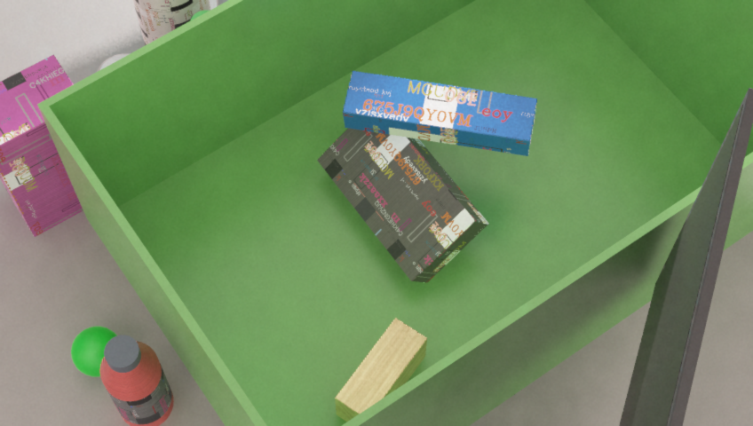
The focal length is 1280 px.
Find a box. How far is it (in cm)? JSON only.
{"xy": [439, 113], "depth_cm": 123.2}
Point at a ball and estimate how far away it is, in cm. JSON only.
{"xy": [91, 349], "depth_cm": 119.4}
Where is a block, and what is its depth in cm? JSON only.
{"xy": [382, 370], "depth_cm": 118.1}
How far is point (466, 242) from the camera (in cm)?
125.2
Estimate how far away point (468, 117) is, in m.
1.228
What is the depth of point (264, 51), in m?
1.253
